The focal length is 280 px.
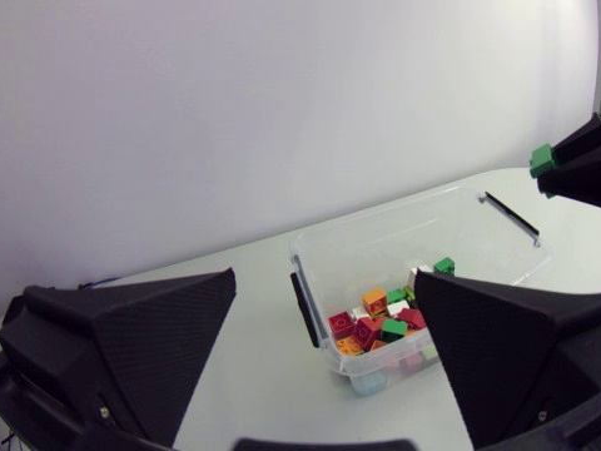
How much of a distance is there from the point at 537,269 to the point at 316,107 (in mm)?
467

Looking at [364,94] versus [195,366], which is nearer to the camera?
[195,366]

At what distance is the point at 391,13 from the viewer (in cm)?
43.0

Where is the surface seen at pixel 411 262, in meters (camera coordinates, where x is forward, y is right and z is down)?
(0.409, 0.168, 0.059)

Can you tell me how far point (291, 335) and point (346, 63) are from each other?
0.502 m

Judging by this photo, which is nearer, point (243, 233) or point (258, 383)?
point (258, 383)

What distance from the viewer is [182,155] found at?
1.658ft

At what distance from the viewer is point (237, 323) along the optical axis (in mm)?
466

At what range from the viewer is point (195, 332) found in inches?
3.03

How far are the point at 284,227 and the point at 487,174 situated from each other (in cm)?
60.6

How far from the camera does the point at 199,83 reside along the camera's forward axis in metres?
0.438

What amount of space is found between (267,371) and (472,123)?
0.751 metres

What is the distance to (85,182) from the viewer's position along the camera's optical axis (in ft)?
1.537

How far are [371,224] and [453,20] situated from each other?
0.538 metres

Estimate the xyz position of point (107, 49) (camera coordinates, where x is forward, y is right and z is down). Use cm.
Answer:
(34.5, -35.6, -30.0)

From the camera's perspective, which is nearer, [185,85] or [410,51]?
[185,85]

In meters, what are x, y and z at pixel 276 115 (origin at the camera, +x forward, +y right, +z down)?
(0.510, -0.049, -0.207)

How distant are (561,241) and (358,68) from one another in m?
0.592

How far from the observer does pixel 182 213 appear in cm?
57.2

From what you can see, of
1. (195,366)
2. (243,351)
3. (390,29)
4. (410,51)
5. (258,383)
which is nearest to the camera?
(195,366)

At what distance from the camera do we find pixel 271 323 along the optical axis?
45.8 cm

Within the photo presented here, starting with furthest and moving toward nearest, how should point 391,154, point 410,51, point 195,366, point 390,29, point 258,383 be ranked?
point 391,154
point 410,51
point 390,29
point 258,383
point 195,366

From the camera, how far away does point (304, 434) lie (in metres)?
0.299
